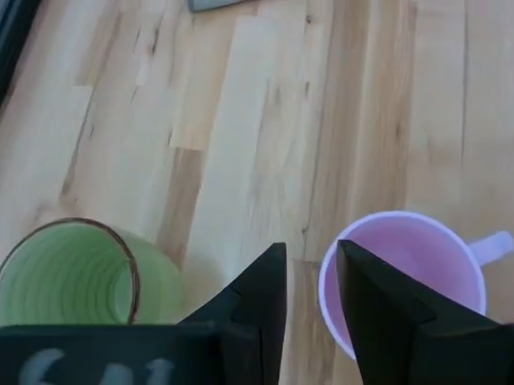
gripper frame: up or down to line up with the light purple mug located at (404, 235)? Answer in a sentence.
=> For pointing at the light purple mug located at (404, 235), the required vertical shift in gripper coordinates is down.
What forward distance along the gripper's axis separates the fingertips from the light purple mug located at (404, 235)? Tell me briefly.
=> Something like 4.0 inches.
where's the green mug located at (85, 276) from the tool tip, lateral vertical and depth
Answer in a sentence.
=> Shift 5.7 inches to the left, 3.1 inches down and 4.4 inches forward.
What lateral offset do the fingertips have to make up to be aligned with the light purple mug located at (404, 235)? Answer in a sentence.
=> My estimate is 2.7 inches to the right.
